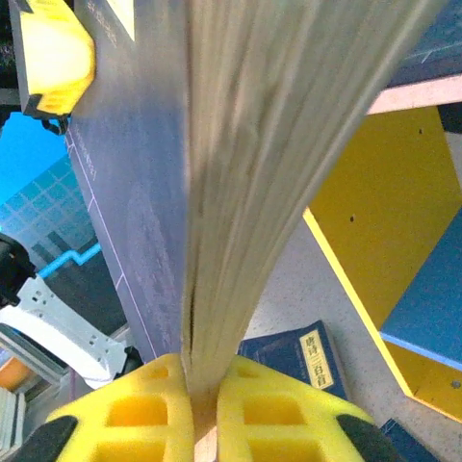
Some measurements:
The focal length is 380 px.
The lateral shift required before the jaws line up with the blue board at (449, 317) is 0.233 meters to the right.
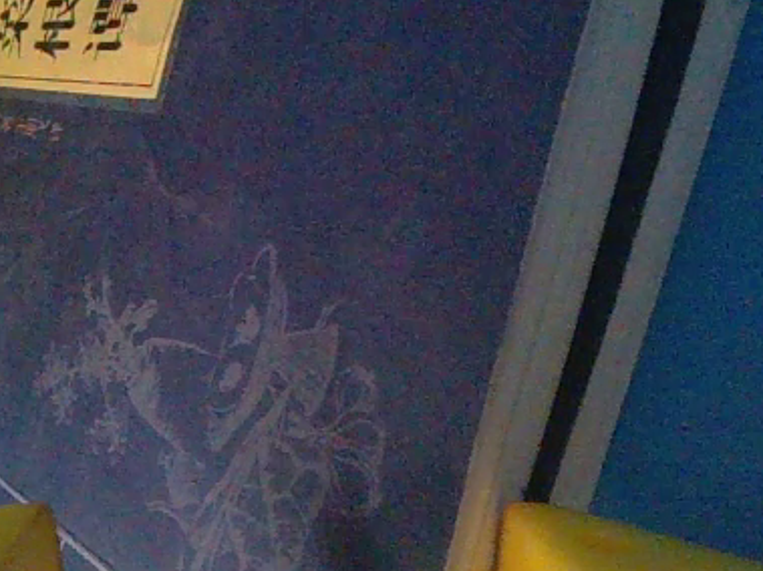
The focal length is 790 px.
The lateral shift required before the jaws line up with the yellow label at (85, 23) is 0.037 meters to the left.
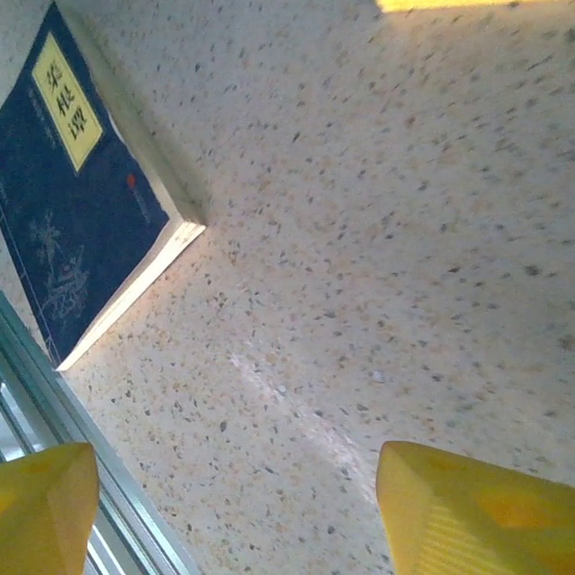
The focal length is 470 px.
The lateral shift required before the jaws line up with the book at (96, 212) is 0.073 meters to the left.
